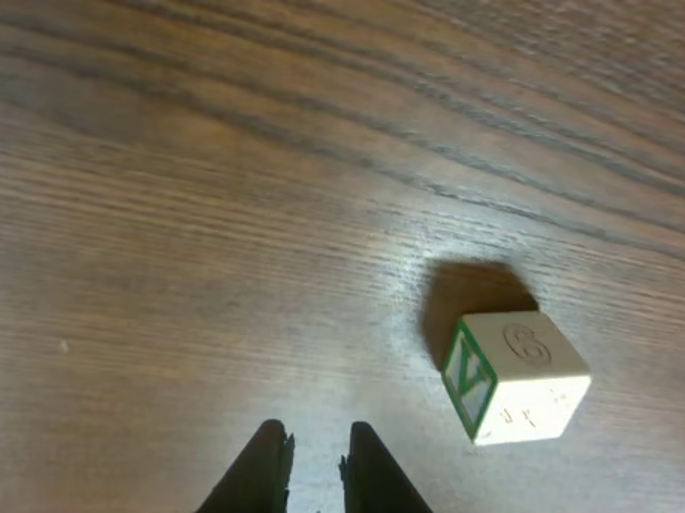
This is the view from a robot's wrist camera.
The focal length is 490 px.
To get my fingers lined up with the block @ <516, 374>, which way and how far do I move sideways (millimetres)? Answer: 57 to the right
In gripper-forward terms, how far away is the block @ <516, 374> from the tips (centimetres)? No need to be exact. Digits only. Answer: 4
